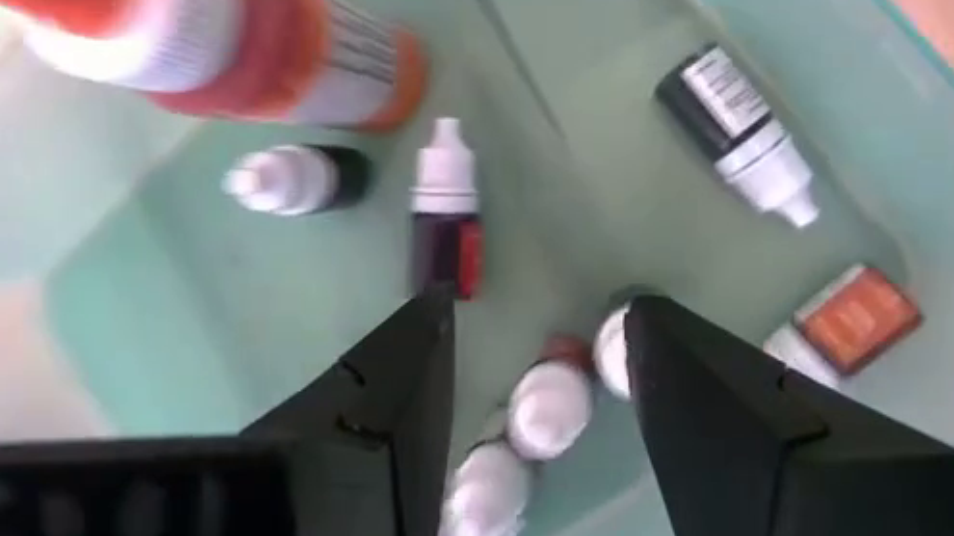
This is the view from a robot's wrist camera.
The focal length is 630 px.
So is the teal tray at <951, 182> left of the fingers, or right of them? Right
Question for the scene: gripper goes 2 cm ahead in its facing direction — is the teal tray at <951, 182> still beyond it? Yes
